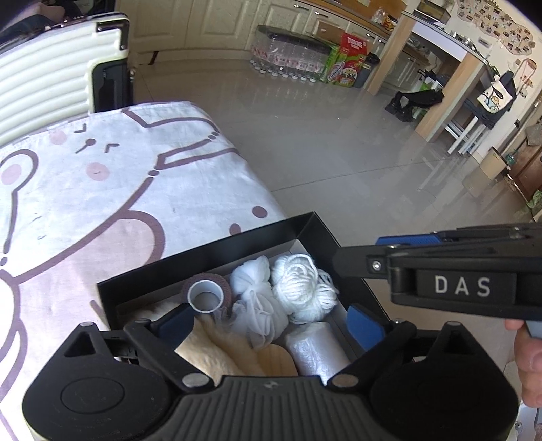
Question: Camera distance of the black box at pixel (x=203, y=261) (centimeters)? Tell me briefly.
Answer: It's 20.3 cm away.

Question: Estimate the camera's range to the brown tape roll at pixel (x=208, y=292). I need it in centimeters. Tell me briefly.
Answer: Around 21.2 cm.

Question: Camera distance of the white yarn ball at pixel (x=301, y=288) (centimeters)? Tell me briefly.
Answer: Approximately 21.2 cm.

Question: The white plastic roll at pixel (x=318, y=349) or the point at (x=203, y=132), which one's closer? Tell me briefly.
Answer: The white plastic roll at pixel (x=318, y=349) is closest.

Question: What's the camera depth reading for the point at (x=375, y=285) (centimeters)? Tell me briefly.
Answer: 53.9 cm.

Question: Estimate the distance between the camera and the point at (x=218, y=330). I need it in centimeters. Tell me briefly.
Answer: About 16.8 cm.

Question: Depth check: which is nearer the camera, the point at (x=403, y=208) or the point at (x=386, y=165)? Tell me briefly.
Answer: The point at (x=403, y=208) is in front.

